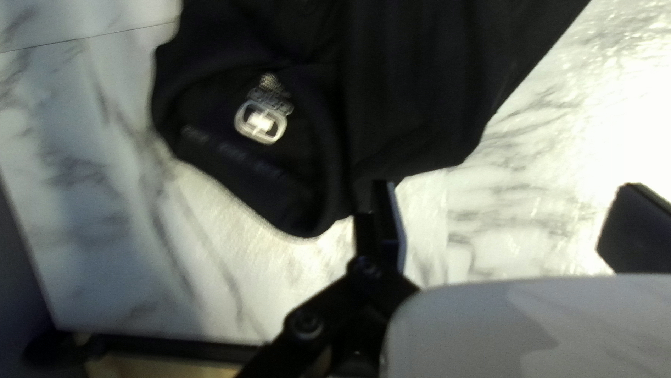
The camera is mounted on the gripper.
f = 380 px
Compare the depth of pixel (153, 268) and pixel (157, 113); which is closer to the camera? Pixel (157, 113) sits closer.
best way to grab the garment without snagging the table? pinch a raised fabric fold gently
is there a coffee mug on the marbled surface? No, there's no mug in view.
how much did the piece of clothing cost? Can't tell its price from a photo.
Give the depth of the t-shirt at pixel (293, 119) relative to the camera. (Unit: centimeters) The camera is 31 centimeters from the t-shirt at pixel (293, 119).
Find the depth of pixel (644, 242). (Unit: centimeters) Around 12 centimeters.
